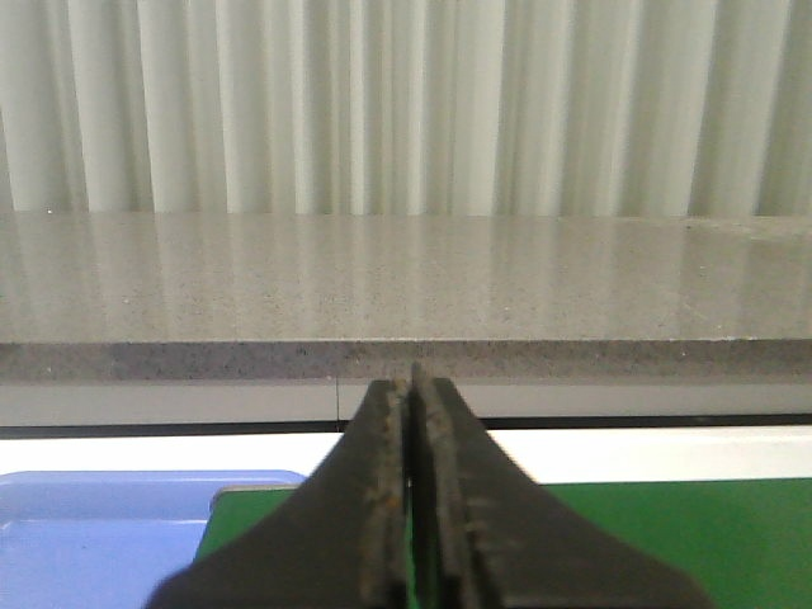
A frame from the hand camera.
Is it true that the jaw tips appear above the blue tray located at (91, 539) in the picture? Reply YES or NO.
YES
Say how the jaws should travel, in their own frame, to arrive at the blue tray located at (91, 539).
left by 22.0 centimetres / down by 26.0 centimetres / forward by 26.2 centimetres
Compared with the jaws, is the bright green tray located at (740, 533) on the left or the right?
right
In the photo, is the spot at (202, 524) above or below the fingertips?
below
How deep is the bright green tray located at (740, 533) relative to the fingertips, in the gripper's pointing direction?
approx. 19.6 centimetres
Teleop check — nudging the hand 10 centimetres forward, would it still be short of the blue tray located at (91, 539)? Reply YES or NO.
YES
